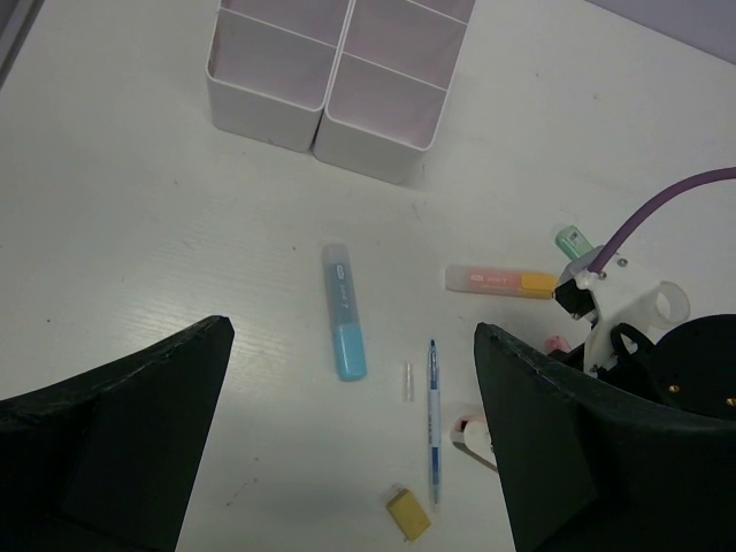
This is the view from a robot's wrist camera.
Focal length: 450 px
By how much should the gripper move forward to bring its tips level with the thin blue pen? Answer in millimeters. Roughly is fine.
Answer: 63 mm forward.
gripper pushed 70 mm where it points... still short of the blue highlighter located at (x=336, y=259)?
Answer: yes
How much further along its pointing direction must the tool tip go to reach the level of the orange highlighter located at (x=487, y=281)? Answer in millimeters. Roughly is fine.
Answer: Roughly 190 mm ahead of the tips.
Say whether the thin blue pen is left of the gripper.
Answer: no
Where is the orange highlighter located at (x=487, y=281) left-right relative to the gripper fingers, and how far? Answer in millimeters. Roughly is fine.
Answer: Probably 117 mm to the right.
Camera view: the blue highlighter located at (x=336, y=259) left or right of the gripper?
Answer: Confirmed: left.
